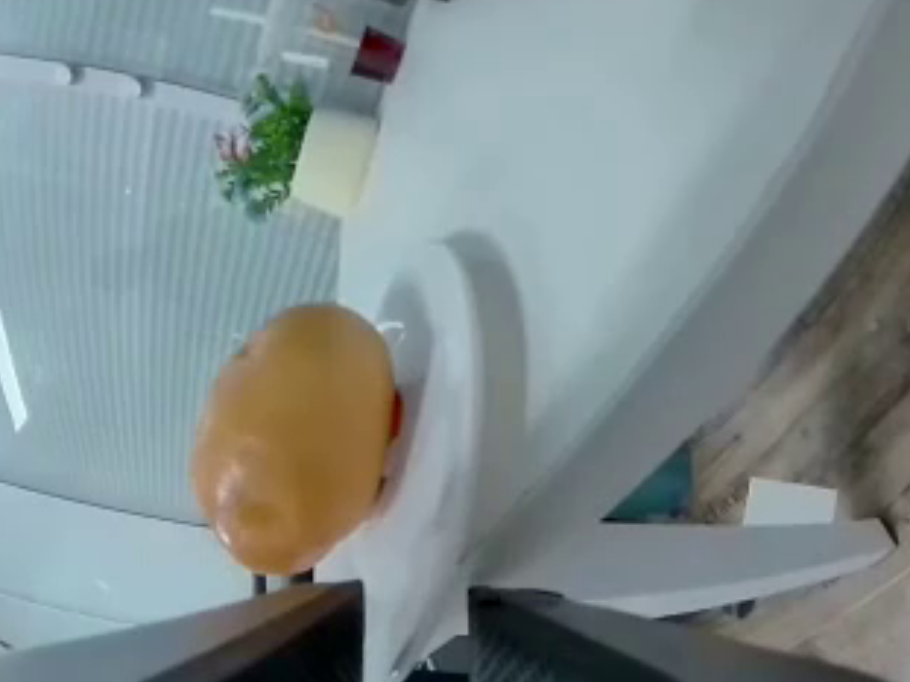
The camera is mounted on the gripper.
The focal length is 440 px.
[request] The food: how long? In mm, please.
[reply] 85
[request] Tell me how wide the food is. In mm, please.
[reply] 56
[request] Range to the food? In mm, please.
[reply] 121
